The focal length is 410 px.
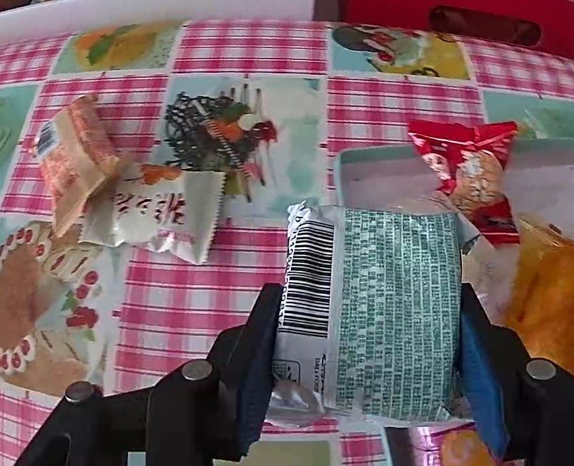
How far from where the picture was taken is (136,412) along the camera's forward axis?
0.07 metres

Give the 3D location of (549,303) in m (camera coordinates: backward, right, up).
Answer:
(-0.173, 0.131, -0.040)

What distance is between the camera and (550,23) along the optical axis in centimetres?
35.8

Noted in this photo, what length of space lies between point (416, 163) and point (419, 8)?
23.2 cm

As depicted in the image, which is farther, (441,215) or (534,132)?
(534,132)

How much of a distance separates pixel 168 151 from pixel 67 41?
17.8 cm

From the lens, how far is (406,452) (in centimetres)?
16.7

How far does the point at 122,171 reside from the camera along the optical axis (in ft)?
0.81

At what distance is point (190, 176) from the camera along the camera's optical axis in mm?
245

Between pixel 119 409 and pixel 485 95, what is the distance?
0.32m

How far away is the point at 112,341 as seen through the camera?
21.5 cm

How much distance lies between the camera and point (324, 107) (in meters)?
0.28

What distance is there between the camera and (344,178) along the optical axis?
0.25 metres

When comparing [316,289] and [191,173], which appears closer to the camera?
[316,289]

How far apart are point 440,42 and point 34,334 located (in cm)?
38.4

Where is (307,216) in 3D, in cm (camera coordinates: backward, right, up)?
(-11.3, 0.6, 0.5)

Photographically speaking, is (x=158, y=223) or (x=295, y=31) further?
(x=295, y=31)

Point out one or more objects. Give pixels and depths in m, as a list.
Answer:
- barcoded packet (392, 304): 0.101 m
- white packet (155, 215): 0.231 m
- checked cloth (234, 54): 0.299 m
- orange packet (76, 159): 0.216 m
